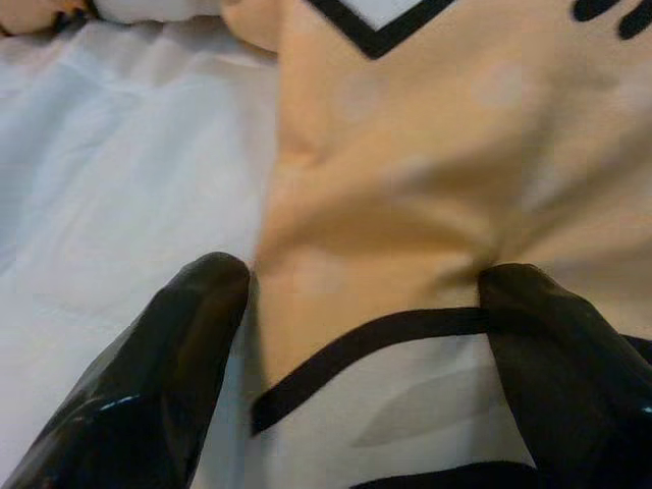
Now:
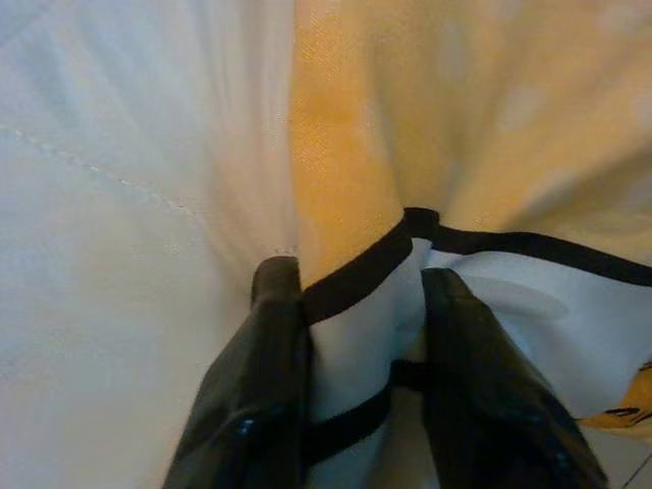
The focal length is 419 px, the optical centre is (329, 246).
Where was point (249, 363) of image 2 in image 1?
on the gripper
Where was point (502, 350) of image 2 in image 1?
on the gripper
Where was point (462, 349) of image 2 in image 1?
on the gripper
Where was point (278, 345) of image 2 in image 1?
on the gripper
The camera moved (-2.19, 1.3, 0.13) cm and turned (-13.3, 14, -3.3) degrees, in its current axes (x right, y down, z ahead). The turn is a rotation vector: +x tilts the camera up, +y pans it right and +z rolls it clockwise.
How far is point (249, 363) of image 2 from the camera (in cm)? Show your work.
Match in image 1: it moves with the camera, so can't triangulate
Depth by eye ~ 6.2 cm
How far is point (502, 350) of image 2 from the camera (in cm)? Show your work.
Match in image 1: it moves with the camera, so can't triangulate
Depth by eye ~ 6.7 cm
